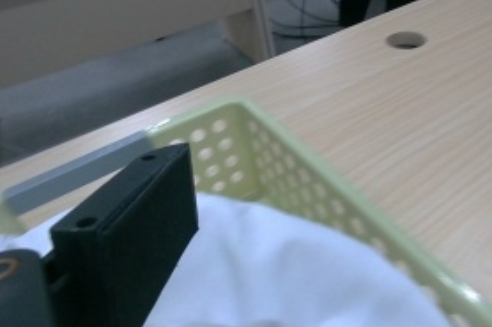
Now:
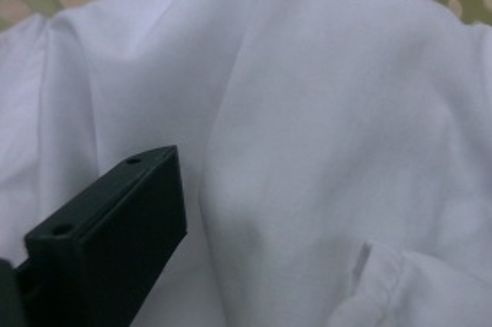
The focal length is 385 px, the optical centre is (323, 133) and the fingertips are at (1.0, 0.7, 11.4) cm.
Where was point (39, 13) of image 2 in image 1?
[3, 233]
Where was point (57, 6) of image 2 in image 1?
[17, 226]
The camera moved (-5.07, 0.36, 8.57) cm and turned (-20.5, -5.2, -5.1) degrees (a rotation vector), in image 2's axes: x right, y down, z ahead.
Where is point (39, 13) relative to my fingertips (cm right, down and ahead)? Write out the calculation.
Same point in image 1: (3, 233)
Lens distortion: small
Corrected for the turn = (3, 233) rotated by (20.5, 5.2, 5.1) degrees = (61, 66)
Disparity in y = 66 − 13 = 53 px
Pixels from centre = 66 − 133 = -67 px
Depth = (focal length × move down − pixels from centre × move ahead) ÷ disparity = (385 × 0.36 − (-67) × 8.57) ÷ 53 = (138.6 − (-574.19)) ÷ 53 = 712.79 ÷ 53 = 13.4 cm
Right of the camera ≈ -10.0 cm
Down from the camera ≈ -4.3 cm
From the fingertips = (right, down, depth) − fingertips = (-10.0, -4.3, 13.4) − (1.0, 0.7, 11.4) = (-11.0, -5.0, 2.0) cm
Between the fingers? no
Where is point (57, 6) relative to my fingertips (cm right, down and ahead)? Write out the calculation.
Same point in image 1: (17, 226)
Lens distortion: small
Corrected for the turn = (17, 226) rotated by (20.5, 5.2, 5.1) degrees = (72, 61)
Disparity in y = 61 − 6 = 55 px
Pixels from centre = 61 − 133 = -72 px
Depth = (focal length × move down − pixels from centre × move ahead) ÷ disparity = (385 × 0.36 − (-72) × 8.57) ÷ 55 = (138.6 − (-617.04)) ÷ 55 = 755.64 ÷ 55 = 13.7 cm
Right of the camera ≈ -9.6 cm
Down from the camera ≈ -4.6 cm
From the fingertips = (right, down, depth) − fingertips = (-9.6, -4.6, 13.7) − (1.0, 0.7, 11.4) = (-10.6, -5.3, 2.3) cm
Between the fingers? no
